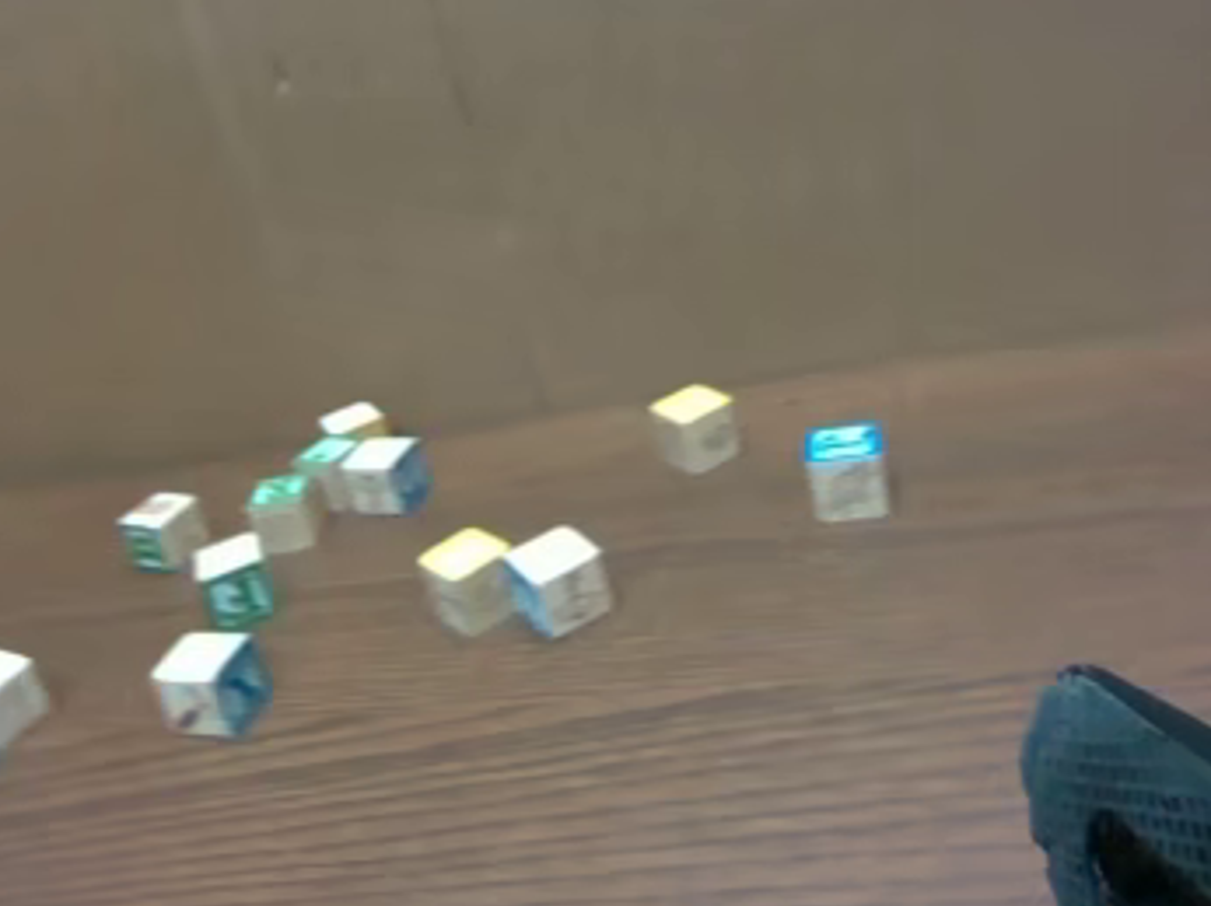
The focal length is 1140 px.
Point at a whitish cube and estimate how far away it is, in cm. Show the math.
Pixel: (561, 592)
Opposite edges: (536, 537), (580, 624)
Size in the image = sqrt((580 - 536)**2 + (624 - 537)**2) = 97 px
True size ~ 3.9 cm
Depth = focal length * true size / size in the image = 1140 * 3.9 / 97 = 45.8 cm
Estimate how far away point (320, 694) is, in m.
0.470
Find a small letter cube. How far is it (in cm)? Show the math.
Pixel: (841, 453)
Opposite edges: (847, 425), (847, 519)
Size in the image = 519 - 425 = 94 px
True size ~ 4.0 cm
Depth = focal length * true size / size in the image = 1140 * 4.0 / 94 = 48.5 cm
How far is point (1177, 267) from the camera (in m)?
0.566
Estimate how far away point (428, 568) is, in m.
0.485
